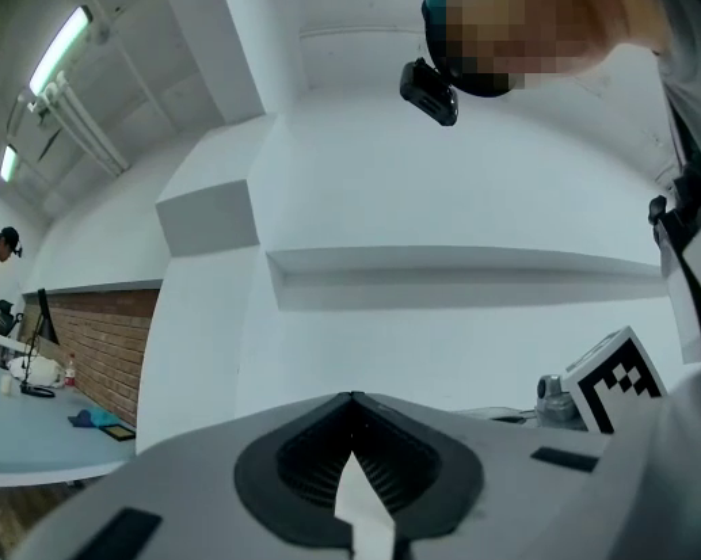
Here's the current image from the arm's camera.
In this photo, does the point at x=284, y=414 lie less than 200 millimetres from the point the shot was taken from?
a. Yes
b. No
a. Yes

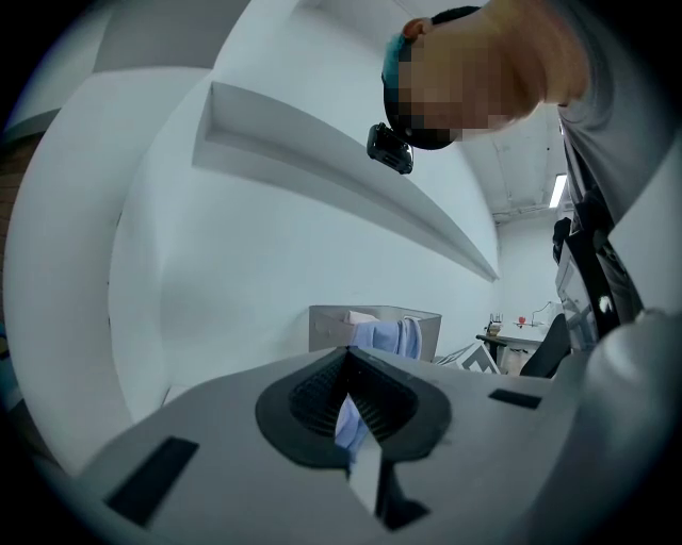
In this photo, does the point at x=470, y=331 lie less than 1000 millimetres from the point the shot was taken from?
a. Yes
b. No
b. No

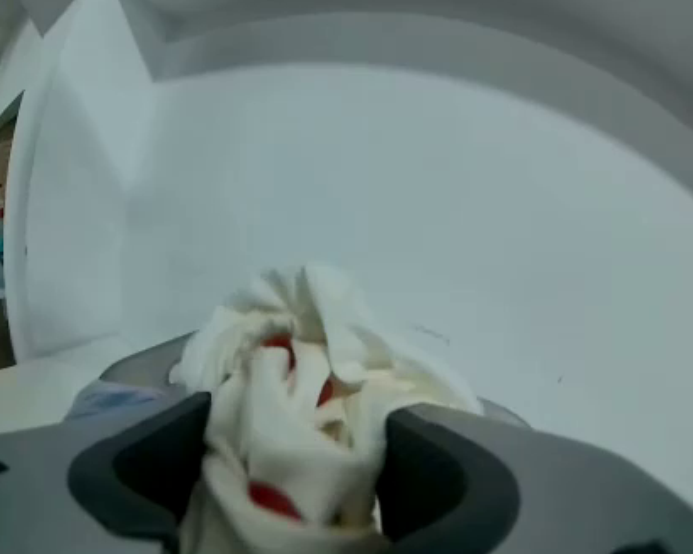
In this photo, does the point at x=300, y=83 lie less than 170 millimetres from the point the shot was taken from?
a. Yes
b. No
b. No

